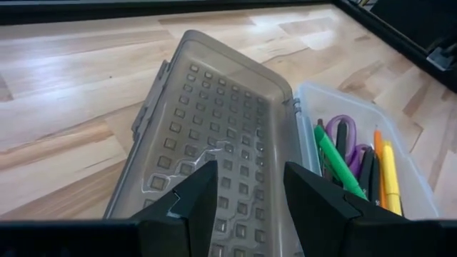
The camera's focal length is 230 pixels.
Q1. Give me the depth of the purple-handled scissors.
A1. 0.243 m.

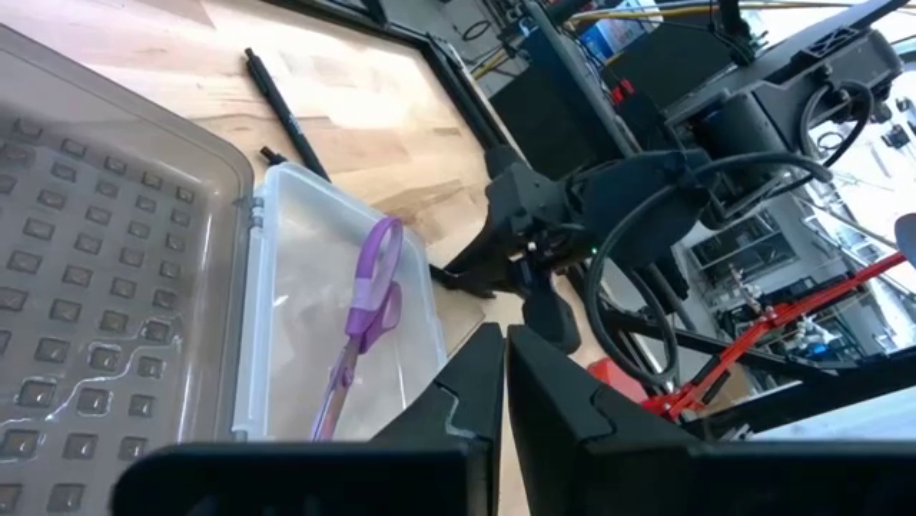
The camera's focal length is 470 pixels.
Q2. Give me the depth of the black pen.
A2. 0.354 m.

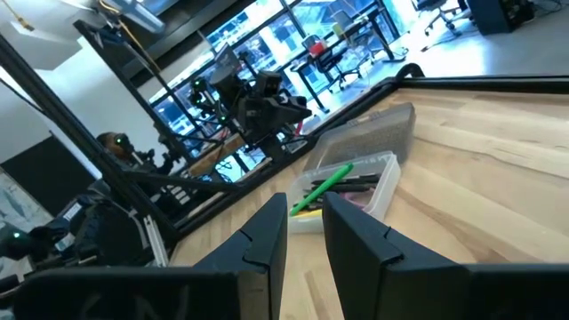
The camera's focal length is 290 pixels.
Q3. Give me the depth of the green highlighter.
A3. 0.481 m.

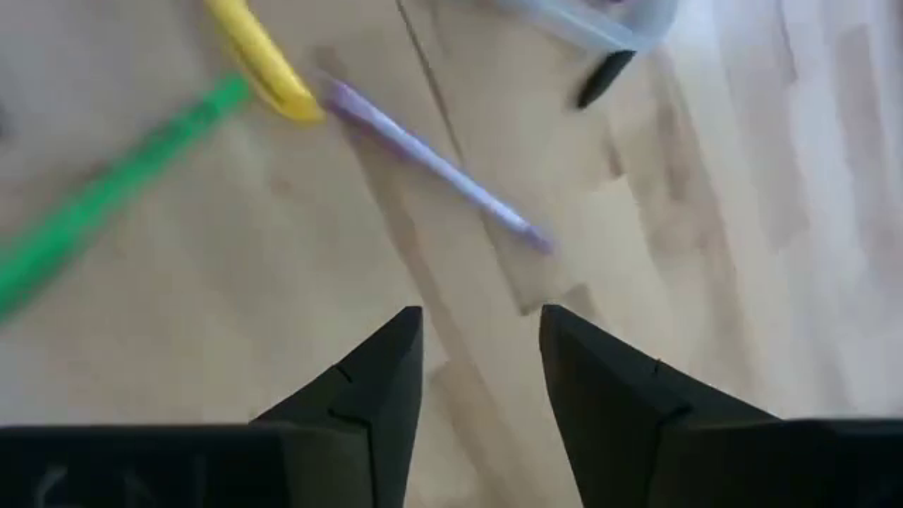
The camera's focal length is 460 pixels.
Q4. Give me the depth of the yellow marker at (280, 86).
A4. 0.183 m.

